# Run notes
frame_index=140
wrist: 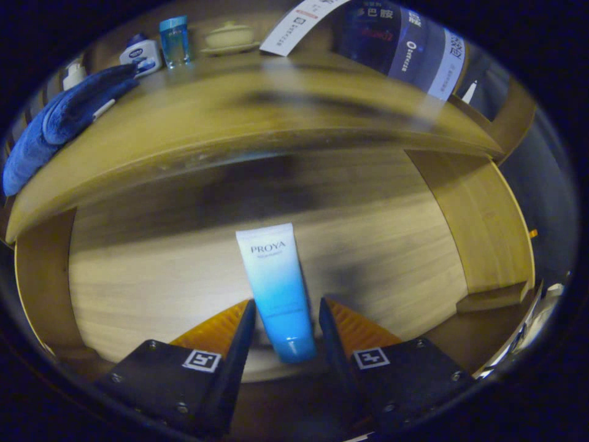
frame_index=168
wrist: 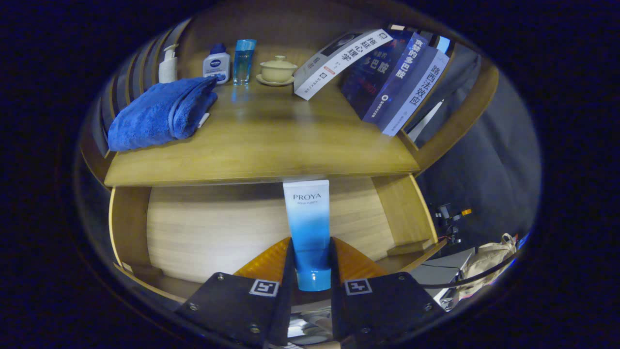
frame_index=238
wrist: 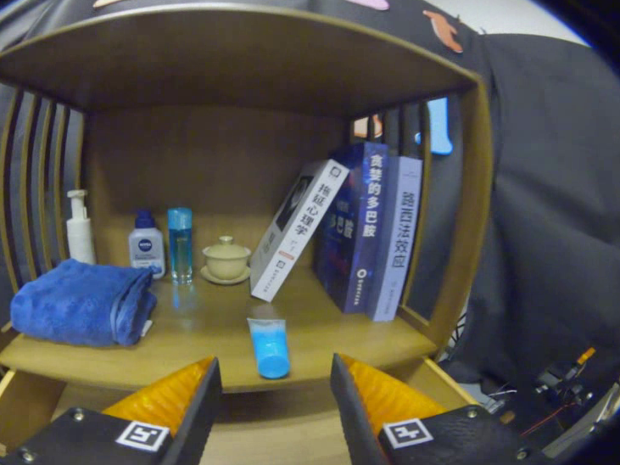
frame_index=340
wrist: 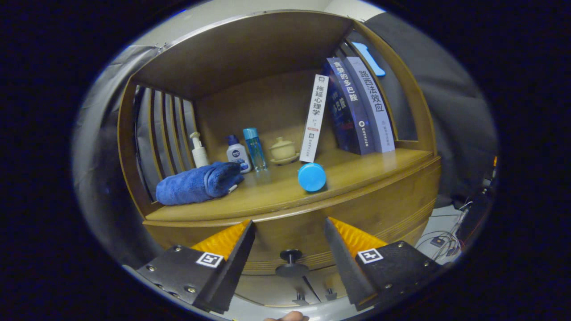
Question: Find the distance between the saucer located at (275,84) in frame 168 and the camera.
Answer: Approximately 26.7 centimeters

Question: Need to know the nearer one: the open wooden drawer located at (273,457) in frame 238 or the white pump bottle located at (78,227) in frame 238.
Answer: The open wooden drawer

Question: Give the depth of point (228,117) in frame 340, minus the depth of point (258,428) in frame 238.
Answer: 21.9 centimeters

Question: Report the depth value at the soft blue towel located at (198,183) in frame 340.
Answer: Approximately 20.1 centimeters

